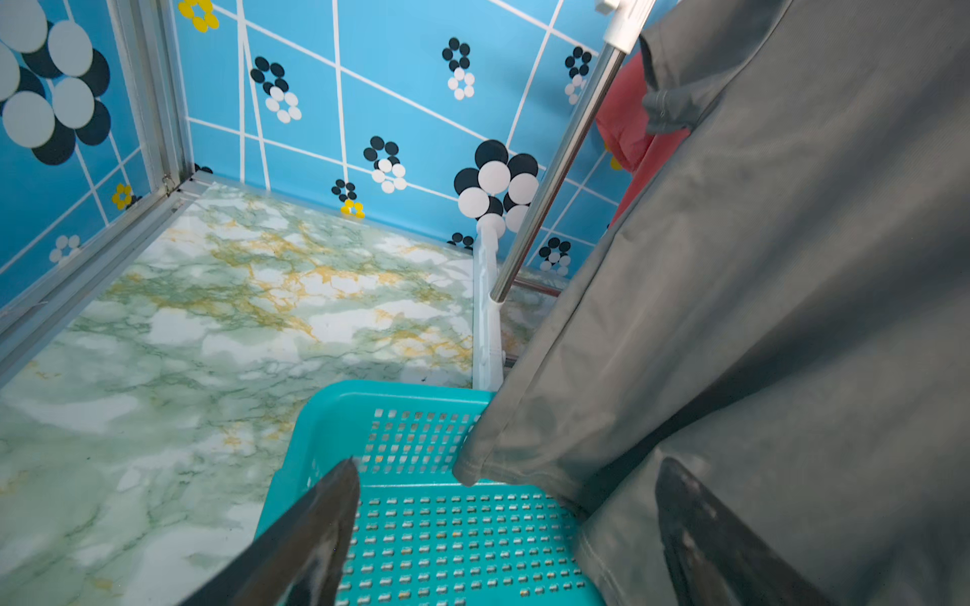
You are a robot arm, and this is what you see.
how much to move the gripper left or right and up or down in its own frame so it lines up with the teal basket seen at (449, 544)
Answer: left by 4.6 cm / down by 24.7 cm
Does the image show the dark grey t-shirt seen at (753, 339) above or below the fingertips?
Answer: above
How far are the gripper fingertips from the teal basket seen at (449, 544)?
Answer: 27.5 cm
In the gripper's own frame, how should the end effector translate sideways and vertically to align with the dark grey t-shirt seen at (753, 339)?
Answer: right by 15.1 cm / down by 3.2 cm
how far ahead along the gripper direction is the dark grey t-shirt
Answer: 10.6 cm
